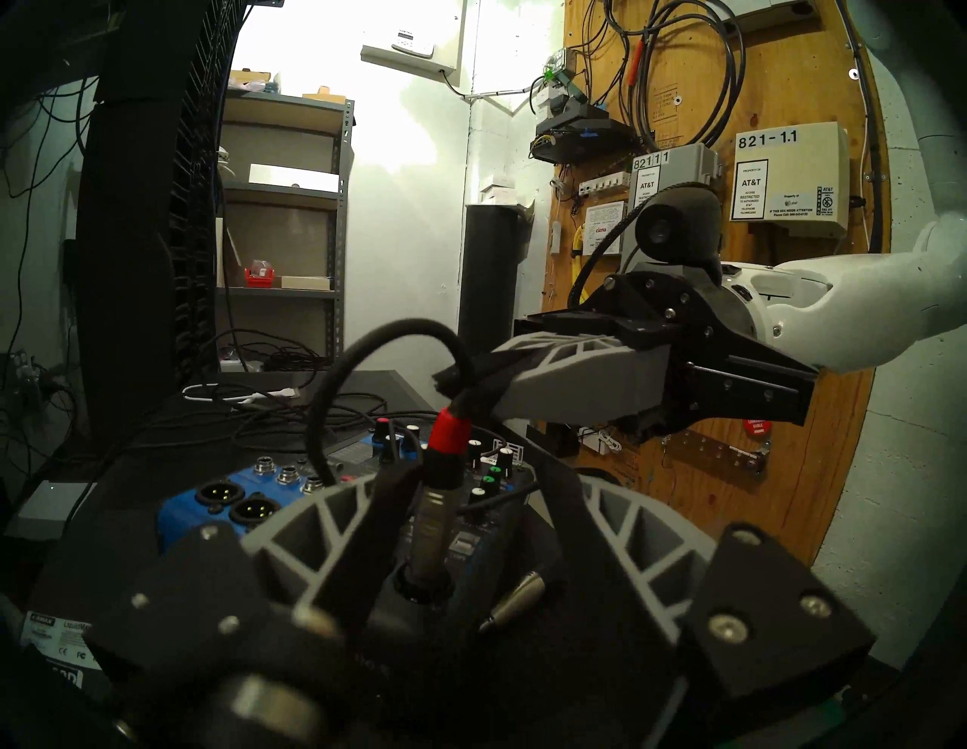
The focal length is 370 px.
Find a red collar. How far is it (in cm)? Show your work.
Position in the image: (447, 431)
Opposite edges: (445, 453), (456, 417)
Apparent span = √((456 - 445)² + (453 - 417)²) = 38 px
Physical span ≈ 1.3 cm
Distance = focal length · physical span / apparent span = 370 · 1.3 / 38 = 12.7 cm
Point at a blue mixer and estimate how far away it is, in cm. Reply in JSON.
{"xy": [220, 501], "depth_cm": 15.5}
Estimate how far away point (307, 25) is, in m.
1.330
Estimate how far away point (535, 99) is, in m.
1.567
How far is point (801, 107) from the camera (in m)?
0.674
